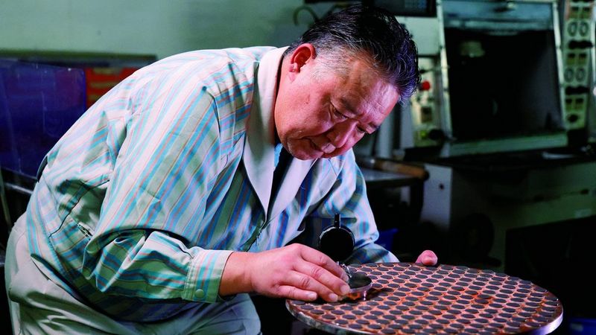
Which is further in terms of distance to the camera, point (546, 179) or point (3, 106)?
point (546, 179)

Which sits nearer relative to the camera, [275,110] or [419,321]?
[419,321]

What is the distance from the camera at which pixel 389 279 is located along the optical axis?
5.16 ft

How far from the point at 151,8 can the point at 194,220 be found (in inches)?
86.5

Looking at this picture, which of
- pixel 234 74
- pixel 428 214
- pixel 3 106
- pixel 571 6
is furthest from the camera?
pixel 571 6

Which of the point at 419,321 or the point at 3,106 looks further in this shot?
the point at 3,106

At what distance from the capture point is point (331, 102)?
4.83ft

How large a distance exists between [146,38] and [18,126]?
0.84 m

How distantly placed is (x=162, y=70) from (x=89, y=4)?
5.96 feet

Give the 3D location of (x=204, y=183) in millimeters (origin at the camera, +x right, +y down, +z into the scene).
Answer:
(-195, 33, 1446)

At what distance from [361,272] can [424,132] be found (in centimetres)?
211

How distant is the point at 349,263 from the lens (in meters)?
1.87

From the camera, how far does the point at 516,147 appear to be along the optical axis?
399cm

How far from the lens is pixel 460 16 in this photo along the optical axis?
371cm

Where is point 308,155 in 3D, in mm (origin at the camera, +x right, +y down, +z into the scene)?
(24, -26, 1572)

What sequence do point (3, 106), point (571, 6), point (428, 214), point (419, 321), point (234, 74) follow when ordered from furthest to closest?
1. point (571, 6)
2. point (428, 214)
3. point (3, 106)
4. point (234, 74)
5. point (419, 321)

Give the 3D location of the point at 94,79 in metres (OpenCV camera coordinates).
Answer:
(-0.94, -0.41, 3.21)

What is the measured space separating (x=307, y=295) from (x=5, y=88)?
2004 mm

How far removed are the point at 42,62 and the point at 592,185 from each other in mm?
2941

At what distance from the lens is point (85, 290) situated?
1.57 metres

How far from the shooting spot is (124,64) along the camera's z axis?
3.30 m

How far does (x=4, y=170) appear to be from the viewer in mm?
2783

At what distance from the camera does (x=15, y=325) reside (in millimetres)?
1747
